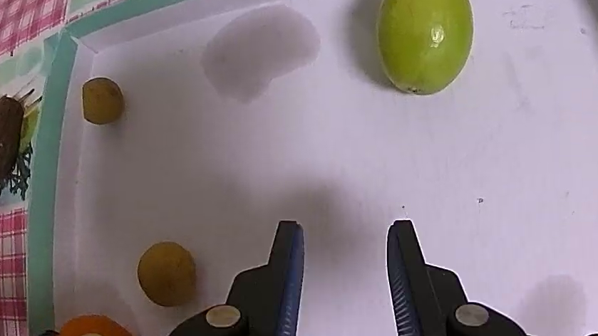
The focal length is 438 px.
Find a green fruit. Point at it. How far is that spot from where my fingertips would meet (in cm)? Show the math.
Where the fingertips would meet: pixel (344, 242), depth ~ 12.9 cm
Green fruit: pixel (425, 30), depth ~ 15.4 cm
Ahead = object depth - fingertip depth = 15.4 - 12.9 = 2.5 cm
Right of the fingertips ~ 3.0 cm
Down from the fingertips ~ -6.9 cm
Total distance = sqrt(ahead**2 + right**2 + down**2) = sqrt(2.5**2 + 3.0**2 + (-6.9)**2) = 7.9 cm
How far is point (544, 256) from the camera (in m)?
0.149
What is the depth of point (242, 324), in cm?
7.4
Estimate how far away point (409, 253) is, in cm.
9.6
